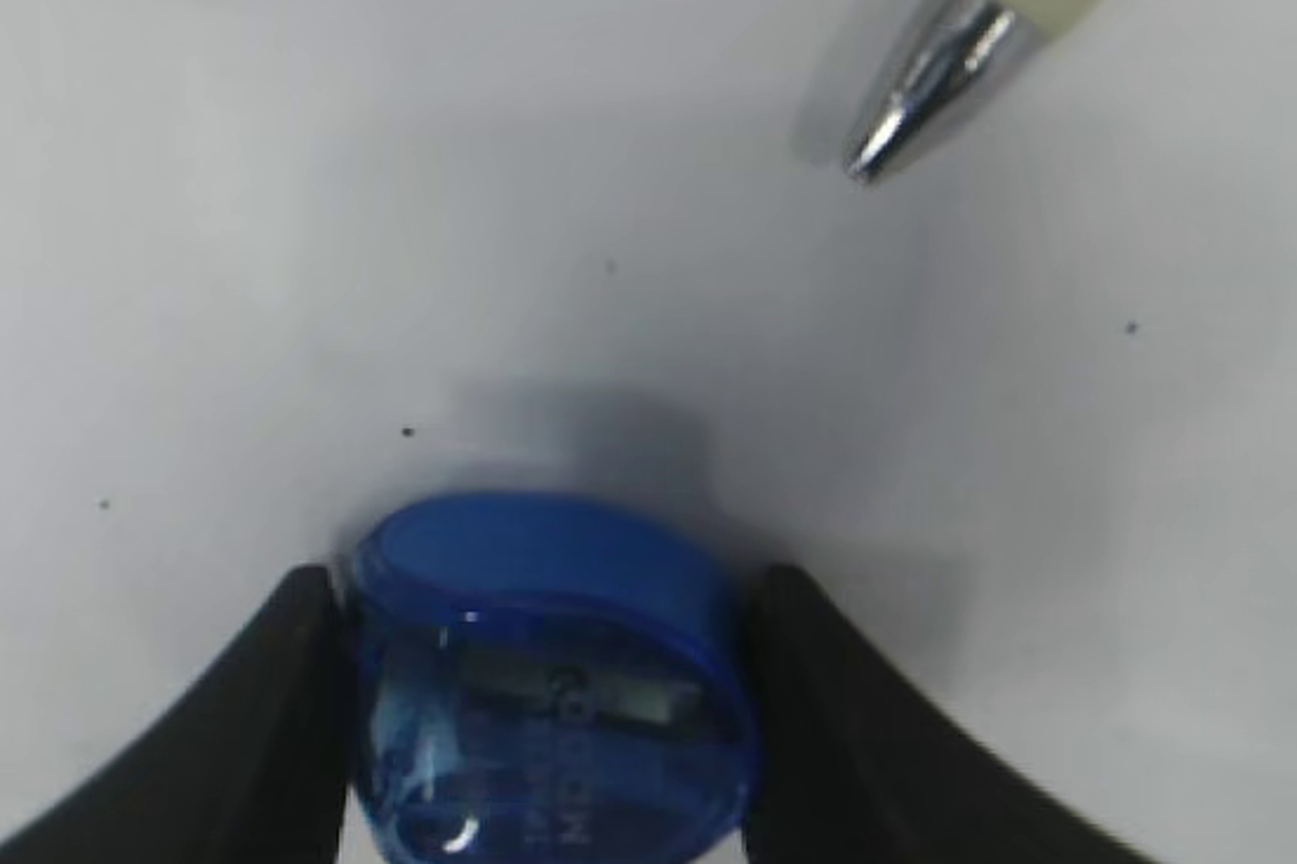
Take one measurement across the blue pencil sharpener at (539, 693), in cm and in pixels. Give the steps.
Physical span ~ 3.5 cm
Opposite edges: (362, 700), (745, 685)
Apparent span = sqrt((745 - 362)**2 + (700 - 685)**2) = 383 px
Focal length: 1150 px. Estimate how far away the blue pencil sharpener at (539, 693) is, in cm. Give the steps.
Depth = focal length * physical span / apparent span = 1150 * 3.5 / 383 = 10.5 cm
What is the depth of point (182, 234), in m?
0.106
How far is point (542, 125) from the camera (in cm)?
10.0
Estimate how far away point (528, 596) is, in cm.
10.2
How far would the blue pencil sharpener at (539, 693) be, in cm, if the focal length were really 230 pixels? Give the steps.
Depth = focal length * physical span / apparent span = 230 * 3.5 / 383 = 2.1 cm
